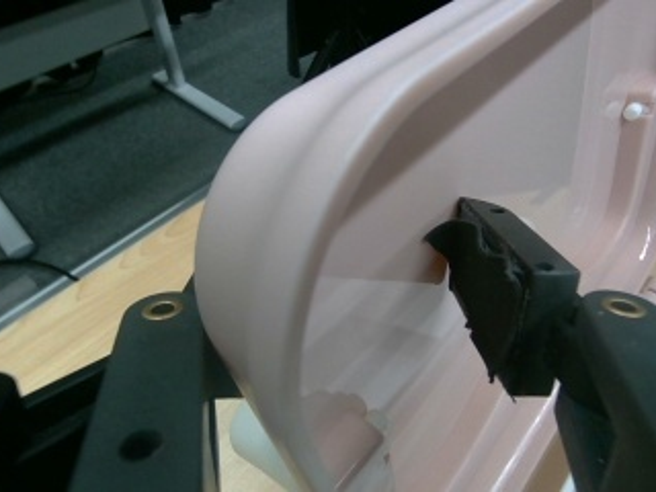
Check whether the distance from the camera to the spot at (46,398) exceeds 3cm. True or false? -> True.
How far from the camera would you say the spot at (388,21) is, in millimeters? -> Roughly 1293mm.
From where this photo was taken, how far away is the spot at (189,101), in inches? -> Roughly 65.0in.
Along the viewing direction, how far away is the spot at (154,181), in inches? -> Roughly 55.4in.
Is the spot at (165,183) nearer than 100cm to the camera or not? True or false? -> False.
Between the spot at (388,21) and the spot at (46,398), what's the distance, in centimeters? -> Roughly 141.9cm.
